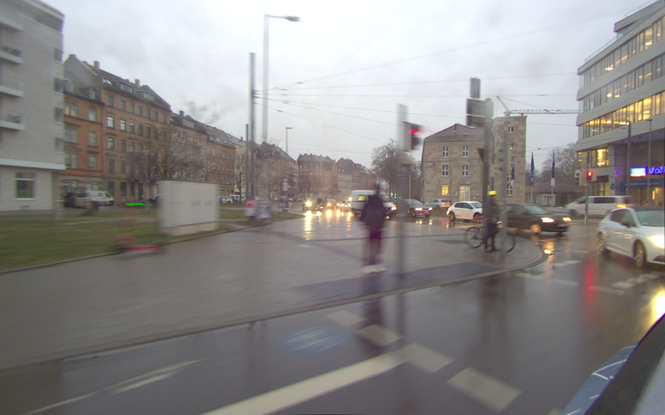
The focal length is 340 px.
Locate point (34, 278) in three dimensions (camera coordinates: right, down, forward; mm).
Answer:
(-4936, 1209, 5780)

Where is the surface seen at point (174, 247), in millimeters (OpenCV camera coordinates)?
(-4074, 1122, 9145)

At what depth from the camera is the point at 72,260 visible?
7.13 metres

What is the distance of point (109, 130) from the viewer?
186 ft

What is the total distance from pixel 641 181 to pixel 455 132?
30177 mm

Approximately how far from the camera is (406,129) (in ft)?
23.8

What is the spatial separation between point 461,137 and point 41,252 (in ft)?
215

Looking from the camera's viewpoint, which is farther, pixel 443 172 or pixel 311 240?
pixel 443 172

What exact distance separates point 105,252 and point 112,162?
5855cm

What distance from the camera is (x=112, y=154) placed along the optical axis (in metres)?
57.0

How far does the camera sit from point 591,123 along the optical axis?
47.8 metres

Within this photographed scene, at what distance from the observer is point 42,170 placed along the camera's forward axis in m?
32.4

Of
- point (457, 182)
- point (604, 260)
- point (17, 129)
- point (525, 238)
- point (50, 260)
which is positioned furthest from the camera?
point (457, 182)

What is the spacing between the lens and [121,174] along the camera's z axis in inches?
2316

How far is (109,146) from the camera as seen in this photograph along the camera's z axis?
56949 mm

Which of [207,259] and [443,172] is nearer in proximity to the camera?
[207,259]

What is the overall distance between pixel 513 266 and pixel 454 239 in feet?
15.7

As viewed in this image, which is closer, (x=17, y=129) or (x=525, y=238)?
(x=525, y=238)

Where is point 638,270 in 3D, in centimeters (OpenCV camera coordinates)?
(753, 157, 834)

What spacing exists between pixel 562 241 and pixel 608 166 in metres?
44.6

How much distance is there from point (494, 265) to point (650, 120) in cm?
4247

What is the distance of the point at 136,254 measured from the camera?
8021 millimetres

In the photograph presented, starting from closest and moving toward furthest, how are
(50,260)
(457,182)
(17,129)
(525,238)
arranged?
1. (50,260)
2. (525,238)
3. (17,129)
4. (457,182)
